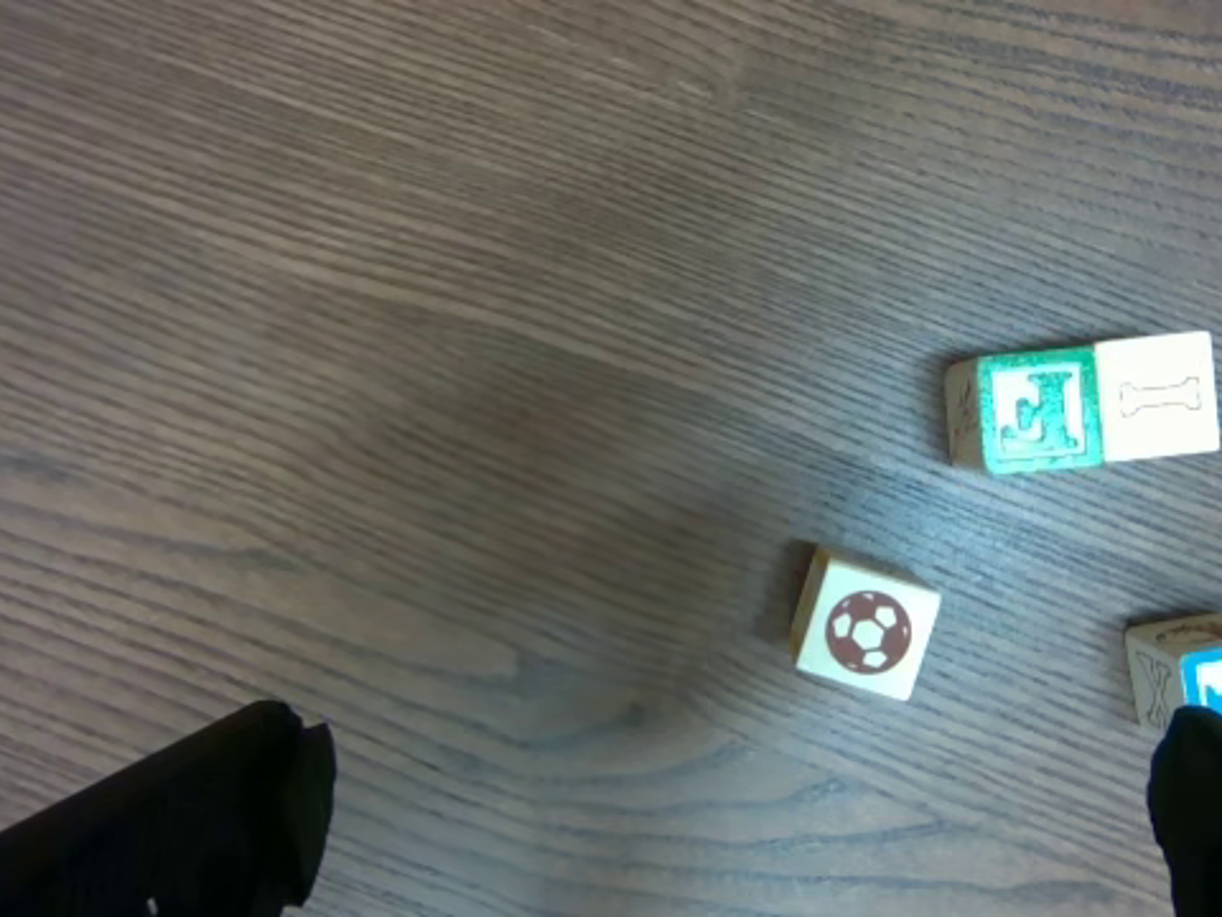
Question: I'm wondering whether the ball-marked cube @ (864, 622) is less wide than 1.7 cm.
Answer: no

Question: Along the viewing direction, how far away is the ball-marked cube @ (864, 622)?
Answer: ~211 mm

